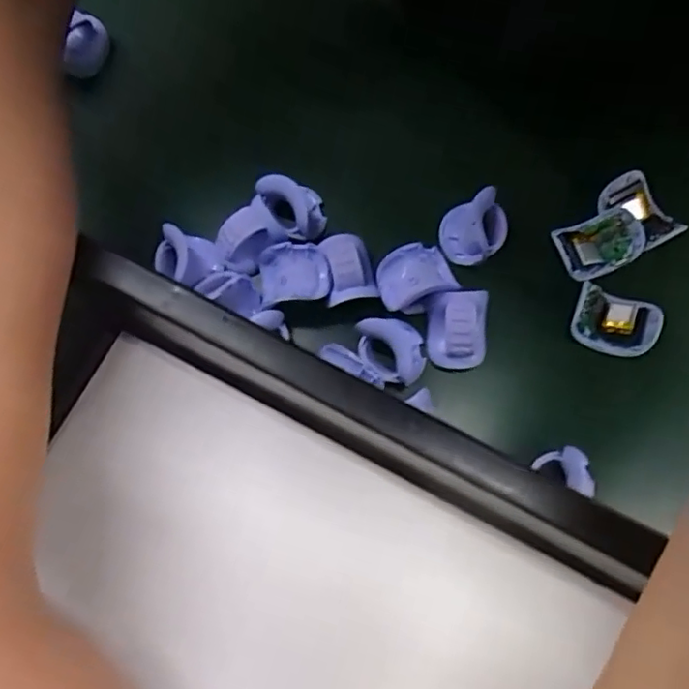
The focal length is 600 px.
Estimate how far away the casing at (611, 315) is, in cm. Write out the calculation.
Edges: (574, 308), (658, 339)
Real size: about 4.6 cm
Size in the image = sqrt((658 - 574)^2 + (339 - 308)^2) = 90 px
Depth = focal length * real size / size in the image = 600 * 4.6 / 90 = 30.7 cm
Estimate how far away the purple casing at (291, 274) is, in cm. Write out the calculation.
Edges: (259, 275), (331, 275)
Real size: about 3.7 cm
Size in the image = 331 - 259 = 72 px
Depth = focal length * real size / size in the image = 600 * 3.7 / 72 = 30.8 cm
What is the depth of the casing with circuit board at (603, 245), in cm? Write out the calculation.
Edges: (561, 259), (643, 227)
Real size: about 4.6 cm
Size in the image = sqrt((643 - 561)^2 + (259 - 227)^2) = 88 px
Depth = focal length * real size / size in the image = 600 * 4.6 / 88 = 31.4 cm
